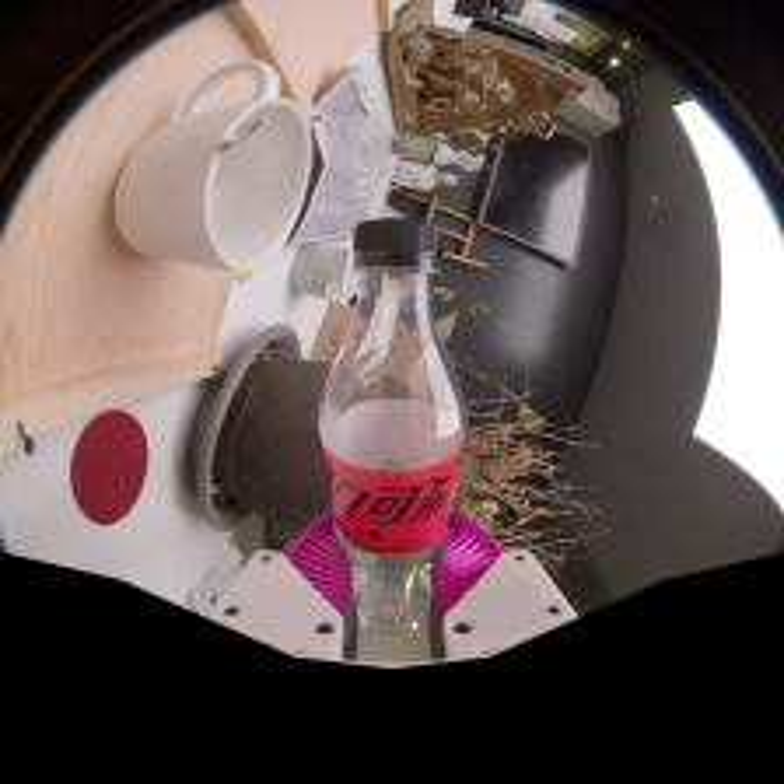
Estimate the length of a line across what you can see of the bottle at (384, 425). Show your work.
True size ≈ 4.4 cm
Endpoints: (320, 425), (463, 425)
Size in the image = 463 − 320 = 143 px
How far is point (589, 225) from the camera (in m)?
2.018
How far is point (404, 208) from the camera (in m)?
2.075
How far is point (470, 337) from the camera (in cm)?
235.2
